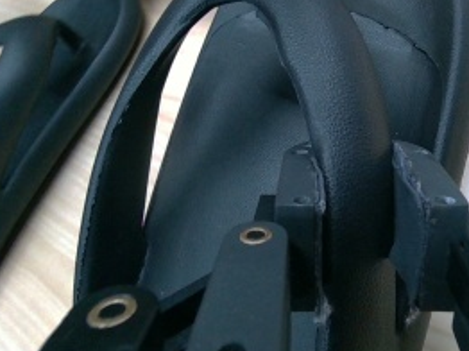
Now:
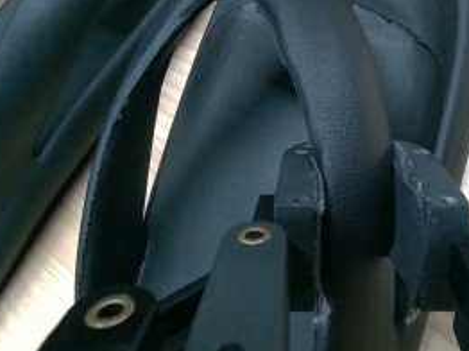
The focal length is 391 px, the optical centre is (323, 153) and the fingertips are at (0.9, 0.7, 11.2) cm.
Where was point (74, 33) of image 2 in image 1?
[26, 100]
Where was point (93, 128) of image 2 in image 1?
[45, 166]
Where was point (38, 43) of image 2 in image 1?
[3, 105]
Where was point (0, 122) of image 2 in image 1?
out of view
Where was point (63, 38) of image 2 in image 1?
[18, 104]
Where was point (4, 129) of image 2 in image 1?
out of view
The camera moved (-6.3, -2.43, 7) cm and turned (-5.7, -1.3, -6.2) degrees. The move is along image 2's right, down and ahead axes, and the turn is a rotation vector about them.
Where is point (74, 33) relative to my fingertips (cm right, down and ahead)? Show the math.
In image 1: (26, 100)
Lens distortion: small
Corrected for the turn = (26, 100) rotated by (5.7, 1.3, 6.2) degrees = (43, 29)
Disparity in x = 43 - 74 = -31 px
Pixels from centre = 43 - 323 = -280 px
Depth = (focal length × move right - pixels from centre × move ahead) / disparity = (391 × (-6.3) - (-280) × 7) / (-31) = (-2463.3 - (-1960)) / (-31) = -503.3 / (-31) = 16.2 cm
Right of the camera ≈ -10.5 cm
Down from the camera ≈ -5.0 cm
Offset = (right, down, depth) - fingertips = (-10.5, -5.0, 16.2) - (0.9, 0.7, 11.2) = (-11.4, -5.7, 5.0) cm
Would the fingertips close on that exact spot? no
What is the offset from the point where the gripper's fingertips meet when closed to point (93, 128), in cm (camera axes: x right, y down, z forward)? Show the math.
In image 1: (45, 166)
Lens distortion: small, but there's too little parallax to triangulate reliably
Estimated depth ≈ 18.1 cm
Right of the camera = (x - centre x) × depth / focal length = (93 - 323) × 18.1 / 391 = -10.6 cm
Down from the camera = (y - centre y) × depth / focal length = (128 - 153) × 18.1 / 391 = -1.2 cm
Offset = (right, down, depth) - fingertips = (-10.6, -1.2, 18.1) - (0.9, 0.7, 11.2) = (-11.5, -1.9, 6.9) cm
Would the fingertips close on that exact spot? no
